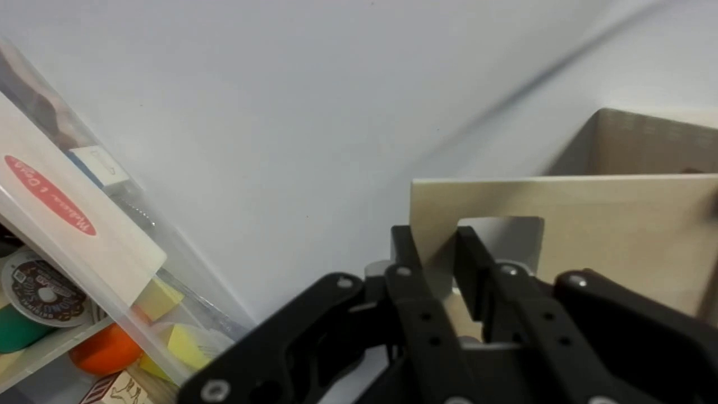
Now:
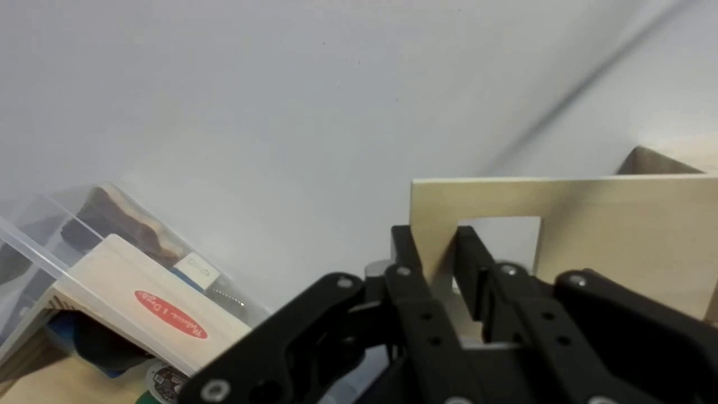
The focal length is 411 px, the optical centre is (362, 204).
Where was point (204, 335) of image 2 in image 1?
[91, 232]
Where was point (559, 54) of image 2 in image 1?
out of view
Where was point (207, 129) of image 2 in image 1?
out of view
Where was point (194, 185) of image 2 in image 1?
[115, 63]
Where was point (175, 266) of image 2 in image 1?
[72, 150]
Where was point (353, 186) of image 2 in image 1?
[305, 98]
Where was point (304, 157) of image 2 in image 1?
[255, 52]
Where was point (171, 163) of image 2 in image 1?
[91, 29]
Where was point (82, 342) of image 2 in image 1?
out of view
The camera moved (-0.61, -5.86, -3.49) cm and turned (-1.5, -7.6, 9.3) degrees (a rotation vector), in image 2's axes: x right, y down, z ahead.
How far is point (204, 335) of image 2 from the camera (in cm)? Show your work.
Match in image 1: (91, 232)
Lens distortion: small
With the camera's turn undone = (91, 232) rotated by (1.5, 7.6, -9.3) degrees = (170, 256)
Parallax in y = 256 - 335 = -79 px
Pixels from centre = 256 - 204 = 52 px
Depth = (focal length * move down - pixels from centre * move ahead) / parallax = (411 * (-5.86) - 52 * (-3.49)) / (-79) = (-2408.46 - (-181.48)) / (-79) = -2226.98 / (-79) = 28.2 cm
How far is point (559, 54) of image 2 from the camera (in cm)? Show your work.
Match in image 1: out of view, so can't triangulate
Depth by eye ~ 25.8 cm
